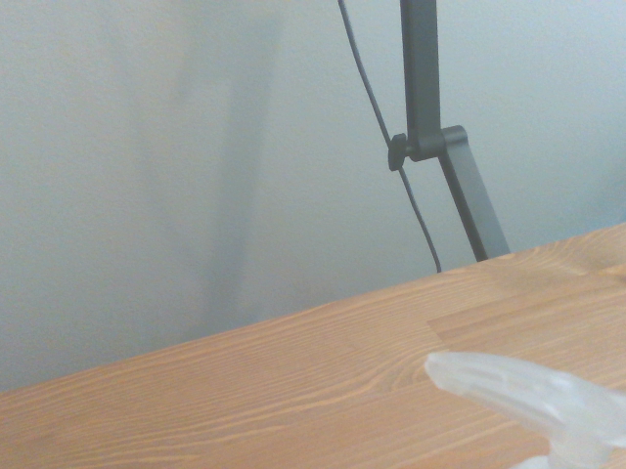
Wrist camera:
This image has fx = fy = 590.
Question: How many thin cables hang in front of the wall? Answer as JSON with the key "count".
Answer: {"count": 1}

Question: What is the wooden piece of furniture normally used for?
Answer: Working at or putting things on

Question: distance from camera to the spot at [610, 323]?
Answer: 0.387 m

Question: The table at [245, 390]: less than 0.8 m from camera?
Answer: yes

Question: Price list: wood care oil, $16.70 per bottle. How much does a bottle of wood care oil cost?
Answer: $16.70 per bottle

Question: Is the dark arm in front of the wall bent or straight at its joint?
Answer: The dark arm is bent at its joint.

